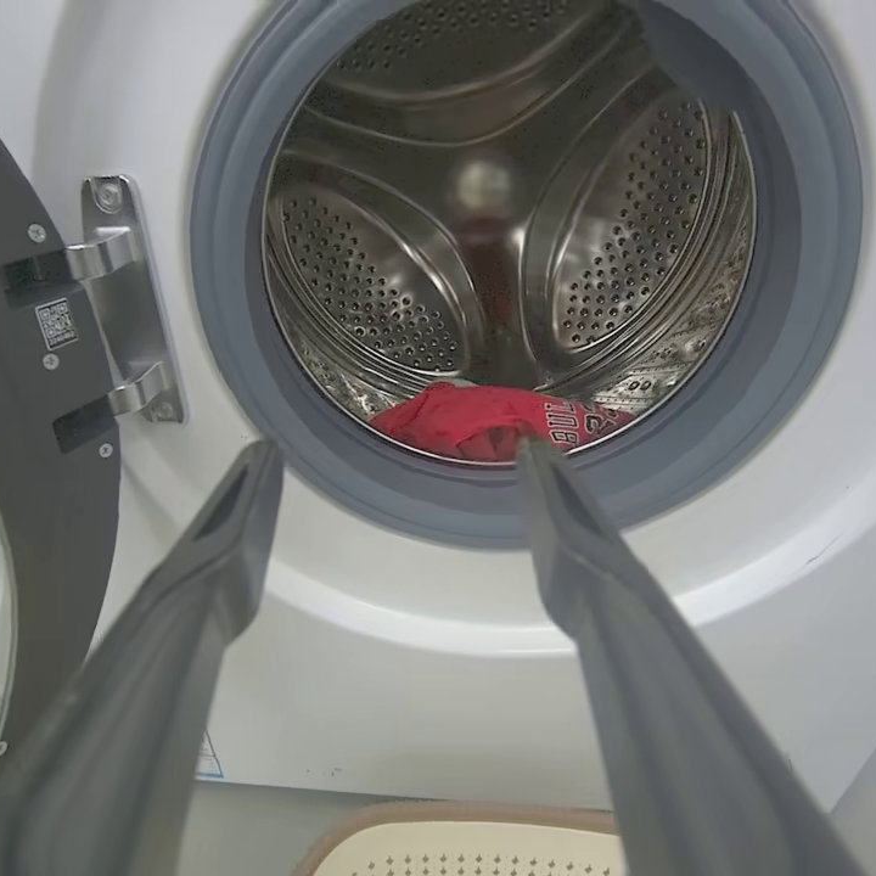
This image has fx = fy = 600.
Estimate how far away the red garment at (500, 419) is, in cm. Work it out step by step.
Physical size ≈ 5.5 cm
Edges: (497, 461), (503, 388)
Size in pixels = √((503 − 497)² + (461 − 388)²) = 73 px
Distance from the camera = focal length × physical size / size in pixels = 600 × 5.5 / 73 = 45.2 cm
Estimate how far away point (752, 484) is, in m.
0.362
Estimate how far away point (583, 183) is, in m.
0.639
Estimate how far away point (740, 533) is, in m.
0.379
